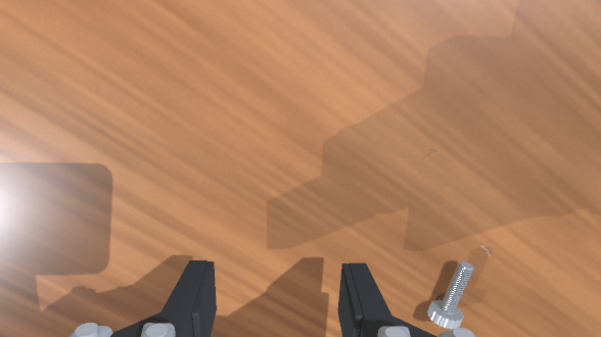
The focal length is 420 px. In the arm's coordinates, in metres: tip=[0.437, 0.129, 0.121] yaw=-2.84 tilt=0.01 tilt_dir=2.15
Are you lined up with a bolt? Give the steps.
Bolt: pixel (448, 306)
Spot straight below the gripper: (278, 251)
Gap right in the picture: about 0.062 m
Gap up in the picture: about -0.017 m
Picture right, in the arm's axes = (cos(yaw), sin(yaw)) = (cos(-2.84), sin(-2.84)) = (-0.955, -0.297)
Picture up, in the arm's axes = (-sin(yaw), cos(yaw)) = (0.297, -0.955)
Move = gap right * picture right + gap up * picture up = 0.062 * (-0.955, -0.297) + (-0.017) * (0.297, -0.955) = (-0.064, -0.002) m
Target = tip + move = (0.437, 0.129) + (-0.064, -0.002) = (0.373, 0.127) m
Distance to move = sqrt((-0.064)^2 + (-0.002)^2) = 0.064 m
Lined up (within 0.02 m)? 0.064 >= 0.02, so no
